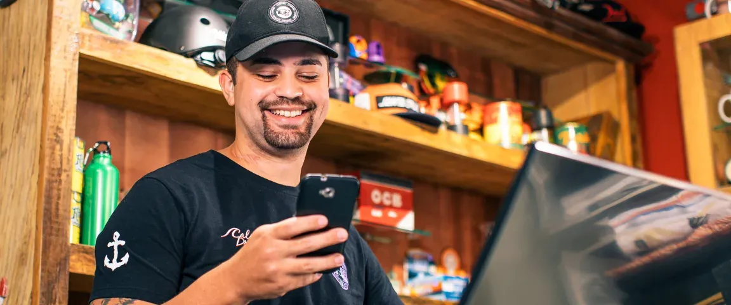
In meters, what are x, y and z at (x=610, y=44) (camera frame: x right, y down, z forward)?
(0.85, -0.38, 2.87)

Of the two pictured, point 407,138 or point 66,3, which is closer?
point 66,3

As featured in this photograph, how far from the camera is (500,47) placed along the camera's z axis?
2.85 meters

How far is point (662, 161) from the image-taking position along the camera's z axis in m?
2.93

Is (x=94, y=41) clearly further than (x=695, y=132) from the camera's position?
No

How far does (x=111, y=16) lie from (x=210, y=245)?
80 centimetres

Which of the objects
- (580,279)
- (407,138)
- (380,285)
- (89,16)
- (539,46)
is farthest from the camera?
(539,46)

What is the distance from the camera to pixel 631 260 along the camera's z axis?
66 cm

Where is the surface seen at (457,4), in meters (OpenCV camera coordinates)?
(0.27, -0.44, 2.47)

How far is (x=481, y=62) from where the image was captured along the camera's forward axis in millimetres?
2949

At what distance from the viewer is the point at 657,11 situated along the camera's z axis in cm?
303

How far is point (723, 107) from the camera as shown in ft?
8.43

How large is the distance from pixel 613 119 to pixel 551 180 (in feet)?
7.95

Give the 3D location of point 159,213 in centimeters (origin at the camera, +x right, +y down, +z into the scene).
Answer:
(-29, 9, 115)

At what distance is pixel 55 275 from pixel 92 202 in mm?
221

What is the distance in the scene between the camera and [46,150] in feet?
5.07

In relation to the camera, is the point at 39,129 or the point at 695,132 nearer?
the point at 39,129

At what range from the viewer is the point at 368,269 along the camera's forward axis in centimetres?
145

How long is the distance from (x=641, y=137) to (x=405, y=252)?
1.05 metres

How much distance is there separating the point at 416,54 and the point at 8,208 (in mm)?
1471

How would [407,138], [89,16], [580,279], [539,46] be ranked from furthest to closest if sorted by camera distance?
[539,46] > [407,138] > [89,16] > [580,279]

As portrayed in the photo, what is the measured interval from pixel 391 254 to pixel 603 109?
99cm

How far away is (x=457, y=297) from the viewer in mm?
2447
